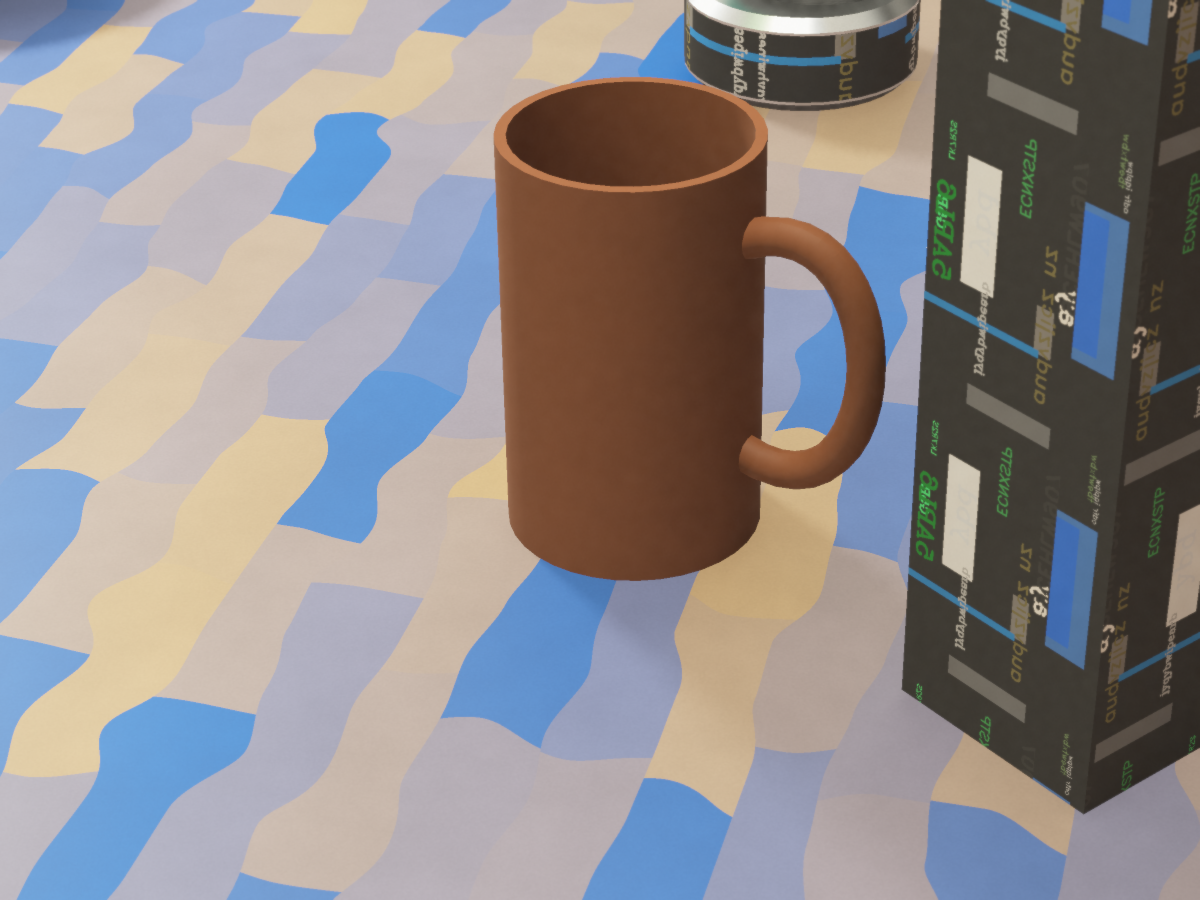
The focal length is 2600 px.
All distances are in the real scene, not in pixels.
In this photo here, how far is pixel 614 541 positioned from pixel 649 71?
1.079ft

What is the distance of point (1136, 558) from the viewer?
55.8cm

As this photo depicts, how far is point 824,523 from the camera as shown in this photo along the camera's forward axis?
2.274 ft

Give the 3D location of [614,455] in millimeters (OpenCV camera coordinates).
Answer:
(4, 1, 652)

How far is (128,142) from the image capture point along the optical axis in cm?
90.6

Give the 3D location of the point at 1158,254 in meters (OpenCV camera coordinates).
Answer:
(0.111, -0.039, 0.517)

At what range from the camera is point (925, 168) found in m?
0.878

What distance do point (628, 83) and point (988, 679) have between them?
18.2cm

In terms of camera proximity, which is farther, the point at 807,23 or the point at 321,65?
the point at 321,65

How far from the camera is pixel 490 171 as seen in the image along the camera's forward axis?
0.881m

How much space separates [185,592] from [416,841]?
0.119 m

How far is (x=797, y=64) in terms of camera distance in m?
0.906

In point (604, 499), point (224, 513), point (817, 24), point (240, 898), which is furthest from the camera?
point (817, 24)

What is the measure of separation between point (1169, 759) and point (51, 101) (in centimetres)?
50.9

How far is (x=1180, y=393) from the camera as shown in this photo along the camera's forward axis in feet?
1.778

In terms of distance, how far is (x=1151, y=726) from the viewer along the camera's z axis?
590mm

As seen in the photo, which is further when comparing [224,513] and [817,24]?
[817,24]

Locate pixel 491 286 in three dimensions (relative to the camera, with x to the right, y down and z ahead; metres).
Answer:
(-0.034, -0.051, 0.811)

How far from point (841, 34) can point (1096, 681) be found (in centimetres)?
38.6

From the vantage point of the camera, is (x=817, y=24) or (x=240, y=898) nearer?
(x=240, y=898)

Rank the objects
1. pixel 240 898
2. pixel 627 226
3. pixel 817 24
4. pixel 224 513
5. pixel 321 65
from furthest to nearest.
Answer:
pixel 321 65 > pixel 817 24 > pixel 224 513 > pixel 627 226 > pixel 240 898

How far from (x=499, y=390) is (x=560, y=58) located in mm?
244

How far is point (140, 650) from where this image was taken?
2.129 ft
